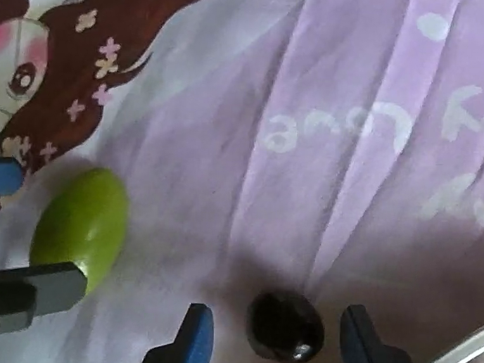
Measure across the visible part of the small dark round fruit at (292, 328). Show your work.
Actual size ≈ 2.7 cm
Opposite edges: (247, 328), (323, 328)
Size in the image = 323 − 247 = 76 px
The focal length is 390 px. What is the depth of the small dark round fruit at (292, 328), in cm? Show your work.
Depth = focal length × actual size / size in the image = 390 × 2.7 / 76 = 13.9 cm
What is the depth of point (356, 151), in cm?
14.3
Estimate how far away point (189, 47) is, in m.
0.16
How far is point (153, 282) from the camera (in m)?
0.15
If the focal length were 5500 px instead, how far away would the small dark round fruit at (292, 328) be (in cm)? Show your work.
Depth = focal length × actual size / size in the image = 5500 × 2.7 / 76 = 195.4 cm
